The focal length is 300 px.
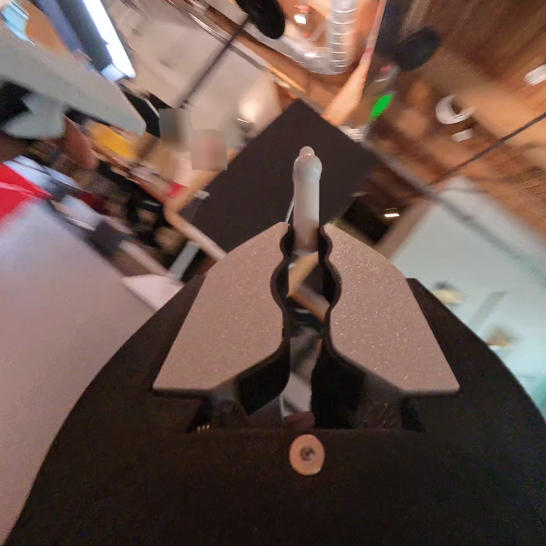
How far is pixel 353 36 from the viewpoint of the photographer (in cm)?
247.7

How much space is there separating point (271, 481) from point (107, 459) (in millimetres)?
30

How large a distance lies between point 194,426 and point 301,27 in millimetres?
4634

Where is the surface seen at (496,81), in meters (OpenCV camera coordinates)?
(2.230, -1.913, 2.599)

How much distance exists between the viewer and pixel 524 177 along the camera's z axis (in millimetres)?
3496

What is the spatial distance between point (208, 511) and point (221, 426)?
0.014m

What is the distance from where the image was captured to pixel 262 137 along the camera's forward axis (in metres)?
0.735

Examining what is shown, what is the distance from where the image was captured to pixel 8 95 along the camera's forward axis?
0.133 meters

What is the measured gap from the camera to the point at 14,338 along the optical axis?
0.384 meters

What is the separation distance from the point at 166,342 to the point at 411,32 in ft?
12.290

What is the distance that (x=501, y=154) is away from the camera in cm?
343.1

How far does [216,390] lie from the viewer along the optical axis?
0.068 meters

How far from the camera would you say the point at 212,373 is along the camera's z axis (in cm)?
7.1

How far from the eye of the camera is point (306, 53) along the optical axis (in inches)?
121.64

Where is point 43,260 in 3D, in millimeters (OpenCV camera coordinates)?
(-371, -27, 548)

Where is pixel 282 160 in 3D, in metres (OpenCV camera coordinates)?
(0.029, -0.280, 0.722)

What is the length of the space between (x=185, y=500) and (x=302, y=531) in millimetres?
18
